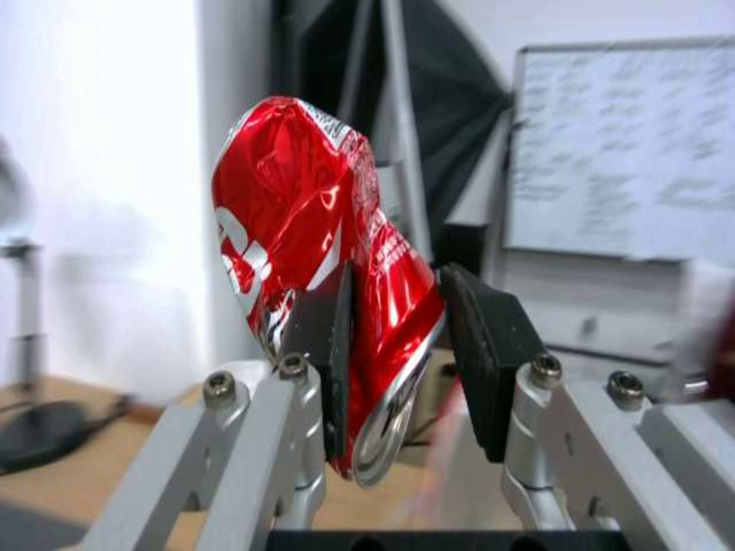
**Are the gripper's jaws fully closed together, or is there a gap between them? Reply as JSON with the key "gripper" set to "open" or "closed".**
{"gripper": "open"}

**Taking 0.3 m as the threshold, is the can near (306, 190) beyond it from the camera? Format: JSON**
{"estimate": false}

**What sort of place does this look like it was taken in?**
An indoor room with a whiteboard

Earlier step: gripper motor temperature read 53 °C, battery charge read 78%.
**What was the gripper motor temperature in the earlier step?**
The gripper motor temperature was 53 °C.

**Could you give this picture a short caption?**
Crumpled red can at the gripper

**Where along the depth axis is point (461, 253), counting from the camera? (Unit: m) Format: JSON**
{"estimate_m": 2.49}

